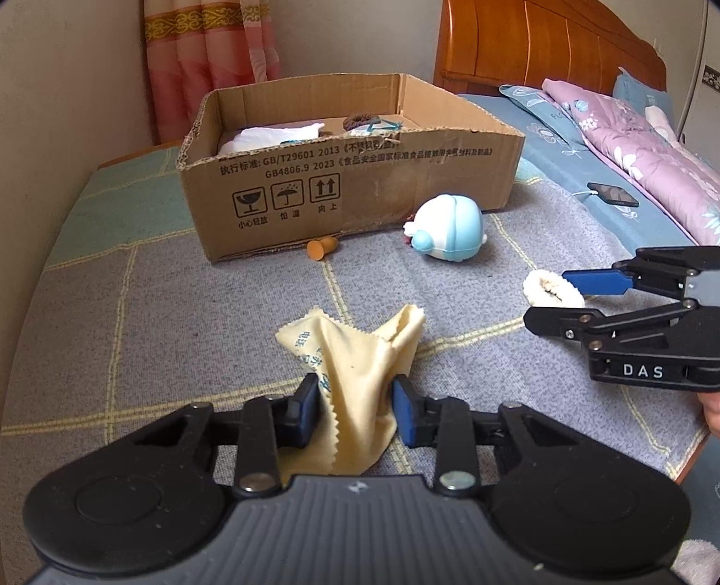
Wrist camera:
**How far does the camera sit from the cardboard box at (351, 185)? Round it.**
Approx. 22 centimeters

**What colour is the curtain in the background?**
Pinkish red with a gold band

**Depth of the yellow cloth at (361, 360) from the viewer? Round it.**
Approx. 14 centimeters

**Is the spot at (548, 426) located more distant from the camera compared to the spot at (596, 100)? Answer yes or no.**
No

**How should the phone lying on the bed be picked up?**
Grip it gently by its edges and take care not to tug the cable attached to it.

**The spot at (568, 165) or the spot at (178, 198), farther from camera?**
The spot at (568, 165)

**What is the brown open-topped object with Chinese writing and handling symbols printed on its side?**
It is a cardboard box.

